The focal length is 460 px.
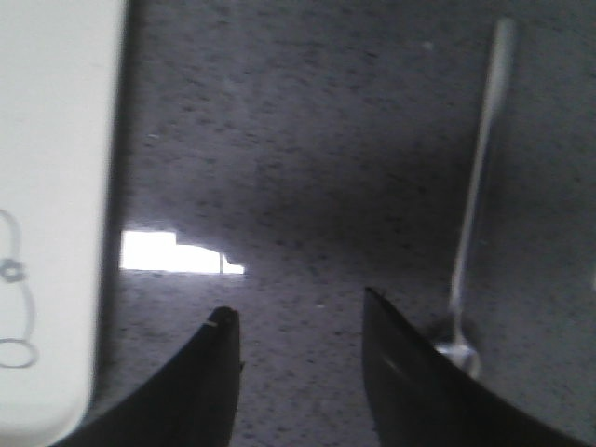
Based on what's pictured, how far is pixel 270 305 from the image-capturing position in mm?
211

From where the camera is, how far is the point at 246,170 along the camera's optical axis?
0.20 m

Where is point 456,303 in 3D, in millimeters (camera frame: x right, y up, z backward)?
(76, -42, -216)

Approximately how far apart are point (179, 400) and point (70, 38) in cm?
17.0

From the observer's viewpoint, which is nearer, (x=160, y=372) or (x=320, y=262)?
(x=160, y=372)

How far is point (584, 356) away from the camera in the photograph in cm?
22.4

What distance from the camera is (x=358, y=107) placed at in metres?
0.20

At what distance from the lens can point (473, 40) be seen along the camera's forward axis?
0.20 meters

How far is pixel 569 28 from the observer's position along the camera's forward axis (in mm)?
203

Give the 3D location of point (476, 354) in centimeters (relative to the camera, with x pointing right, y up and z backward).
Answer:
(8.6, -6.7, -22.0)

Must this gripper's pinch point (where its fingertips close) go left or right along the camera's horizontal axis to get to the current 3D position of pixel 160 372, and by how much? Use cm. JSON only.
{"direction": "left", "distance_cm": 2.7}

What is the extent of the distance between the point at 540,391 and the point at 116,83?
0.793 feet

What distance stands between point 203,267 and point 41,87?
0.10m

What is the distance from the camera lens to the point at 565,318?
8.69 inches

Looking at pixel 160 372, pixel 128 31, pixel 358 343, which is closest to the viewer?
pixel 160 372

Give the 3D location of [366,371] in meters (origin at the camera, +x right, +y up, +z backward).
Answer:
(0.018, -0.039, -0.115)

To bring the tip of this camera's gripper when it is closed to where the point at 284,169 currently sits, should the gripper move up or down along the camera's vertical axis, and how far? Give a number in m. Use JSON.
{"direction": "up", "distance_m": 0.051}

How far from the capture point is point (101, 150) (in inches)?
7.67

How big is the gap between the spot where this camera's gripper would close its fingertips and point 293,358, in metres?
0.10

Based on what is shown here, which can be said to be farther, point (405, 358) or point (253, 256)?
point (253, 256)

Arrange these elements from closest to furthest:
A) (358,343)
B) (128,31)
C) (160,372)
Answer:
1. (160,372)
2. (128,31)
3. (358,343)

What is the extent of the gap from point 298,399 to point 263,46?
0.16 metres

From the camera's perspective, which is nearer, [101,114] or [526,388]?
[101,114]

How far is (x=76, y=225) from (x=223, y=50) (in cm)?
9.8

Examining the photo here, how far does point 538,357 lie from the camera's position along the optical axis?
0.730ft

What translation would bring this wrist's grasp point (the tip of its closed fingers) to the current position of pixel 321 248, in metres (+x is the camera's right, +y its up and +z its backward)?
(0.009, 0.016, -0.092)
